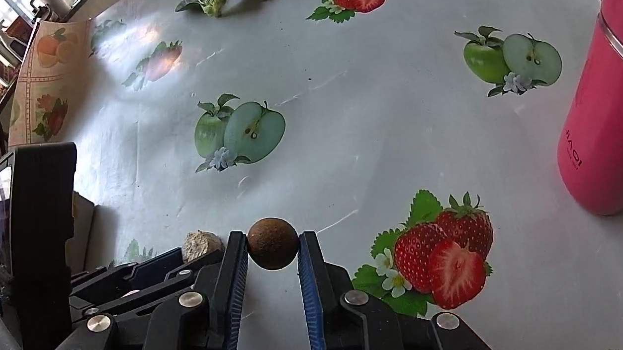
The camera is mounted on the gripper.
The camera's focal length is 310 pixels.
### To grasp the small brown round fruit at pixel [274, 245], what opening width is needed?
A: 5 mm B: 21 mm C: 3 mm D: 11 mm
B: 21 mm

